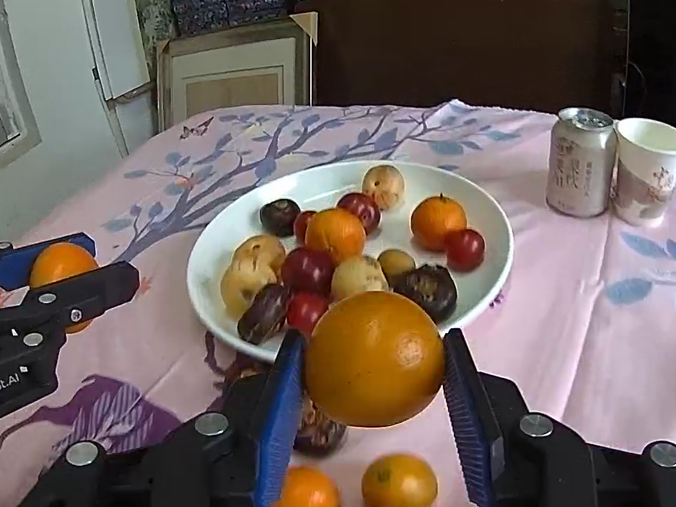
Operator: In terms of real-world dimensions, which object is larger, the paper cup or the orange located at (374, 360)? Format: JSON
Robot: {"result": "paper cup"}
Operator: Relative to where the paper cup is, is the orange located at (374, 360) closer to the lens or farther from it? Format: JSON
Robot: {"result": "closer"}
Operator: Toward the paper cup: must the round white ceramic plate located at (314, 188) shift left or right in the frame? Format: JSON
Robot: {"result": "right"}
